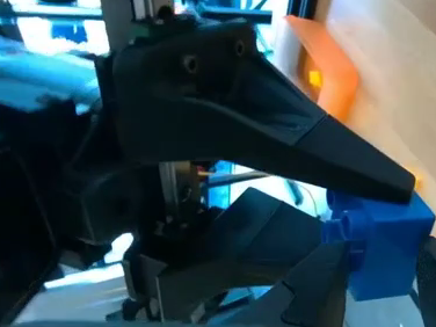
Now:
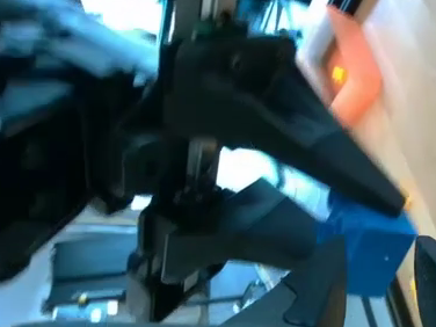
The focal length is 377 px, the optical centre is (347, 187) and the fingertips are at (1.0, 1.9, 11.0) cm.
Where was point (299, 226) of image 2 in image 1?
[302, 233]
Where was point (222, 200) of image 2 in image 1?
[210, 221]
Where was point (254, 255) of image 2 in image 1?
[257, 275]
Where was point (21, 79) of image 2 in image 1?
out of view
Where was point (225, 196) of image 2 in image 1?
[213, 216]
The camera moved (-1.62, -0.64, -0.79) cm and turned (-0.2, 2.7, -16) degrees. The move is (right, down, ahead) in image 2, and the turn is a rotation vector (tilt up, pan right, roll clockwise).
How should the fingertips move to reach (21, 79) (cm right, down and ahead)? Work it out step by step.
In image 1: out of view, so can't triangulate
Depth ≈ 12.1 cm
Right of the camera = (x − centre x) × depth ÷ focal length = (21 − 347) × 12.1 ÷ 377 = -10.5 cm
Down from the camera = (y − centre y) × depth ÷ focal length = (79 − 187) × 12.1 ÷ 377 = -3.5 cm
Offset = (right, down, depth) − fingertips = (-10.5, -3.5, 12.1) − (1.0, 1.9, 11.0) = (-11.5, -5.4, 1.1) cm
If I closed now, would that point be between the fingertips? no
